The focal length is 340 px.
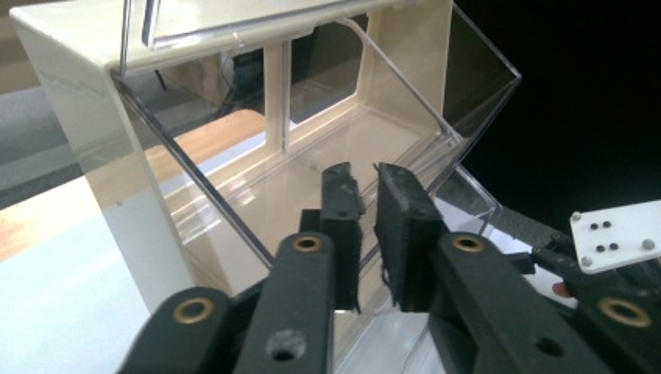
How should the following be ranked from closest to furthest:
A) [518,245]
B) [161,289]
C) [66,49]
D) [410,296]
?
[410,296]
[66,49]
[161,289]
[518,245]

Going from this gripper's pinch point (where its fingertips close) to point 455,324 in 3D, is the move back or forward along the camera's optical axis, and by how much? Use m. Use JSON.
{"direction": "back", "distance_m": 0.042}

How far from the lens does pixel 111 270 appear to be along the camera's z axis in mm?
326

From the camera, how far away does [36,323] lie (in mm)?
282

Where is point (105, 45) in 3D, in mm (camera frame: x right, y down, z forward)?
(-69, -43, 103)

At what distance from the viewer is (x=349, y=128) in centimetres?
33.1

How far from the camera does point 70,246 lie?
1.119ft

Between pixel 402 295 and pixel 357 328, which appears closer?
pixel 402 295

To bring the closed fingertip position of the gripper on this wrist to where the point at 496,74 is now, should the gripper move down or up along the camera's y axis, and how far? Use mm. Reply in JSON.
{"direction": "up", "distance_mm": 99}

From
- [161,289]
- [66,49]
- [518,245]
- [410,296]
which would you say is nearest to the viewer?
[410,296]

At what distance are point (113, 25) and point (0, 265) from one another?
337mm

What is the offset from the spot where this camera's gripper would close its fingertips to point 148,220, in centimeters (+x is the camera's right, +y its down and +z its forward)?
(-8.5, 1.2, 2.7)

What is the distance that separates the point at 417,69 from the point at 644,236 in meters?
0.216

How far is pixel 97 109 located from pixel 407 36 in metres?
0.280

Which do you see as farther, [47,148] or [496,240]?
[47,148]

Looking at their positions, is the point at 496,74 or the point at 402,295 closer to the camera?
the point at 402,295

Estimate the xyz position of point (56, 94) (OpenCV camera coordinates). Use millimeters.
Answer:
(-107, -36, 131)

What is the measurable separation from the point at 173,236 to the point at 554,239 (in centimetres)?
32.6

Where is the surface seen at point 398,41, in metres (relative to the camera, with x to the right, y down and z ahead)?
(0.065, -0.141, 0.326)

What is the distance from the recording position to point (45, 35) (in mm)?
110

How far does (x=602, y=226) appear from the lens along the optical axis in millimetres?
228

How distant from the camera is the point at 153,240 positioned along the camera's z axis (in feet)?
0.489

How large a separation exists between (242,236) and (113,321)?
270 mm

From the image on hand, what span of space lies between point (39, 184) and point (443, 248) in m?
1.923

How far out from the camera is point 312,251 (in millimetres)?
71

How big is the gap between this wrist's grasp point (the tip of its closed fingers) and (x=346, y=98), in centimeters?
26.1

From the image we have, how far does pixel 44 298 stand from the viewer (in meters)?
0.299
